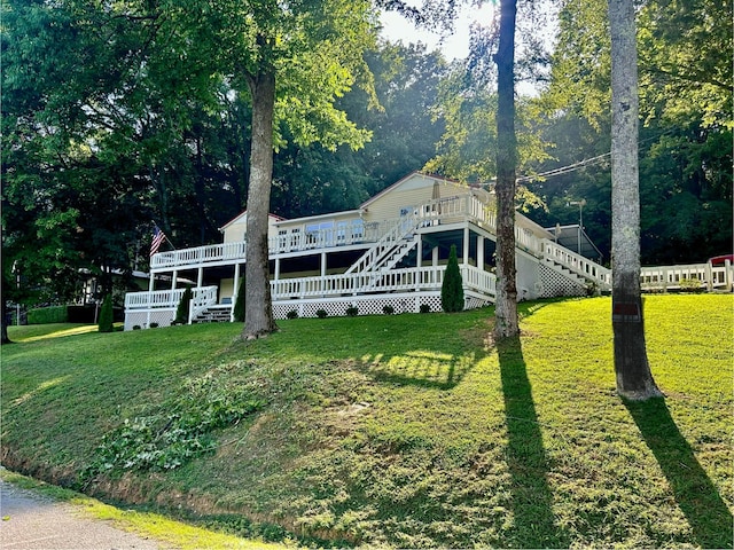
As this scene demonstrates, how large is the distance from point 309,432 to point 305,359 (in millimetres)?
3290

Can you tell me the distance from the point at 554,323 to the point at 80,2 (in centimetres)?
1370

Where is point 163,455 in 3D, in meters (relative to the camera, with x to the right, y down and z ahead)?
(-2.65, 2.35, 7.16)

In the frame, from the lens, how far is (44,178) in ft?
73.4

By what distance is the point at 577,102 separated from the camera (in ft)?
49.5

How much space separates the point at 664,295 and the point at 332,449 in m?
13.0

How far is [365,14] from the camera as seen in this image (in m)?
14.2

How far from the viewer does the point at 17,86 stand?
47.8 feet

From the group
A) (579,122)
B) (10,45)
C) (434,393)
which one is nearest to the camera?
(434,393)

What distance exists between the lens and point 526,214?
125 ft

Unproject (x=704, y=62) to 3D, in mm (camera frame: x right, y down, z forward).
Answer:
(7600, -4787, 12391)

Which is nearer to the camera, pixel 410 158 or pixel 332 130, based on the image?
pixel 332 130

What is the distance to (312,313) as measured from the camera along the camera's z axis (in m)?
19.3

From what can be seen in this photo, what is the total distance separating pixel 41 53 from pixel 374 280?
1099 cm

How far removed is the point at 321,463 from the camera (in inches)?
239

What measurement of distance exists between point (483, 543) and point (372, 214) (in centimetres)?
2106

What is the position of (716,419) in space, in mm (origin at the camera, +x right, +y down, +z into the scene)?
(3813, 1584, 6012)

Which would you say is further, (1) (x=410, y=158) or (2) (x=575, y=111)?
(1) (x=410, y=158)

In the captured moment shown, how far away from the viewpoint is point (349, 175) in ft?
118

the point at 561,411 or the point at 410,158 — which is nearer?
the point at 561,411

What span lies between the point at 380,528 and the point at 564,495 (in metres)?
1.69

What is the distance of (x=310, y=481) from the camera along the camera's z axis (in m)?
5.79

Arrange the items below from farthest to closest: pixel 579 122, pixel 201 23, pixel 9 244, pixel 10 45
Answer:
pixel 579 122, pixel 9 244, pixel 10 45, pixel 201 23
